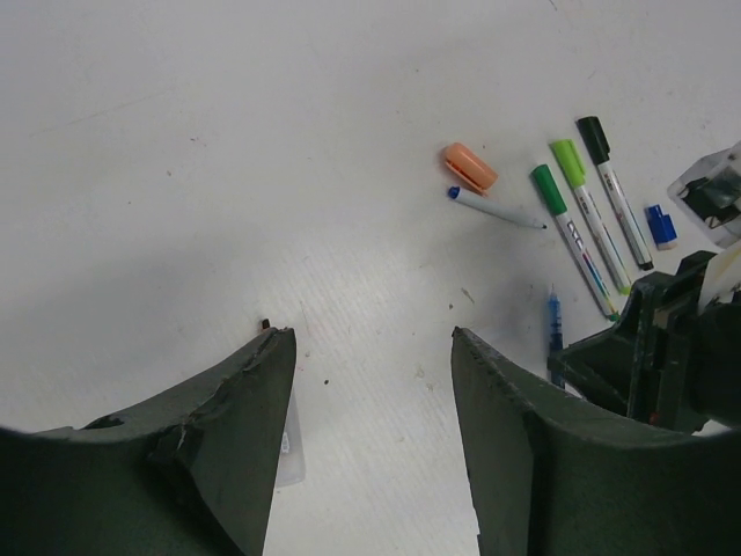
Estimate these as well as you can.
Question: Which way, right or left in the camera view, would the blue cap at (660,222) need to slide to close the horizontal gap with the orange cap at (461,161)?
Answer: Left

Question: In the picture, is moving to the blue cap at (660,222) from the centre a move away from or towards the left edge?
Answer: Away from

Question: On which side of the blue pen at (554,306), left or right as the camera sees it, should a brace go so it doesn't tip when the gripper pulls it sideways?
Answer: Left

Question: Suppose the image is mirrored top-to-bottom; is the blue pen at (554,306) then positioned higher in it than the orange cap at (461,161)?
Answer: Yes

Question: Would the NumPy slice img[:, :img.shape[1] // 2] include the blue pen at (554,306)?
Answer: No

